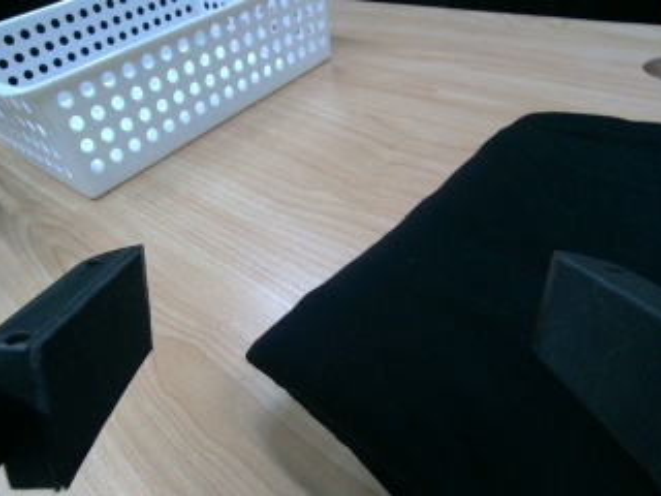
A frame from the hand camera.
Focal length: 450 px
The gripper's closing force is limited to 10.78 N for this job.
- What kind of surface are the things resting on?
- They are resting on a light surface with a wood-grain look.
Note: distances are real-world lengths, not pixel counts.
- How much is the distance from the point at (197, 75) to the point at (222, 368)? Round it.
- About 0.23 m, straight-line.
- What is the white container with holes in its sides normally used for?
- It is normally used for storing or carrying small items.
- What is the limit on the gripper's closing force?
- The gripper's closing force is limited to 10.78 N.
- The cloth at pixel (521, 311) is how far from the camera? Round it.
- I'd estimate 0.15 m.
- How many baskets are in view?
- One basket
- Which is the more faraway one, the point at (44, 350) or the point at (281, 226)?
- Looks like the point at (281, 226).
